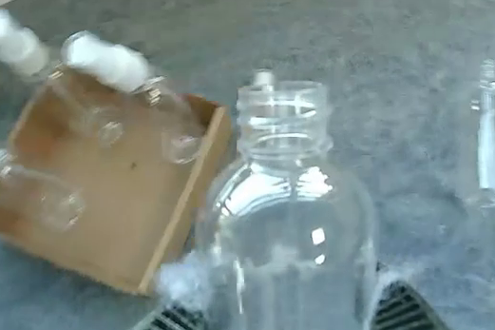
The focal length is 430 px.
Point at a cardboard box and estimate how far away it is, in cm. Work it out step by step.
Pixel: (143, 200)
Edge pixels: (14, 127), (195, 212)
Apparent size = sqrt((195 - 14)^2 + (212 - 127)^2) = 200 px
Actual size ≈ 16.2 cm
Distance = focal length * actual size / apparent size = 430 * 16.2 / 200 = 34.8 cm
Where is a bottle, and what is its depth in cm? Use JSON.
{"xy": [33, 193], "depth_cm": 35.9}
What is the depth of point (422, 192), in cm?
32.7
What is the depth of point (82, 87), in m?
0.368
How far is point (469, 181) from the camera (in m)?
0.325
